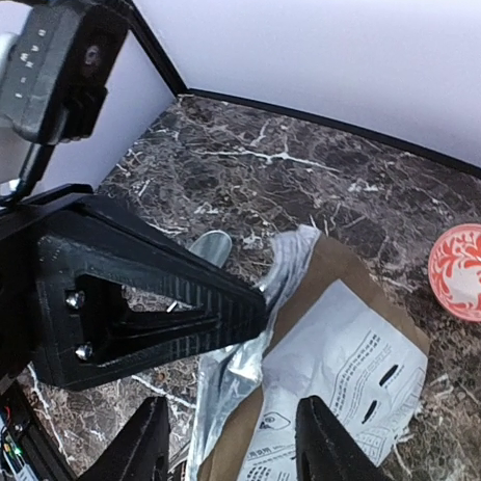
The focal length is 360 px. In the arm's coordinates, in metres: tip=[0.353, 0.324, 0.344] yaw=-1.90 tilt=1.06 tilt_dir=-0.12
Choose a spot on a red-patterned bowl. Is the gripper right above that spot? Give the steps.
Red-patterned bowl: pixel (475, 268)
Where the gripper would land: (336, 425)
Error right in the image ≈ 0.197 m
Error up in the image ≈ 0.151 m
Image right, in the arm's axes = (cos(yaw), sin(yaw)) = (cos(-1.90), sin(-1.90)) = (-0.323, -0.946)
Image up, in the arm's axes = (-sin(yaw), cos(yaw)) = (0.946, -0.323)
Move = error right × image right + error up × image up = 0.197 × (-0.323, -0.946) + 0.151 × (0.946, -0.323) = (0.079, -0.235) m
Goal = tip + move = (0.353, 0.324) + (0.079, -0.235) = (0.432, 0.089) m
Length of the move = √(0.079² + (-0.235)²) = 0.248 m
Lined up (within 0.02 m)? 0.248 ≥ 0.02, so no
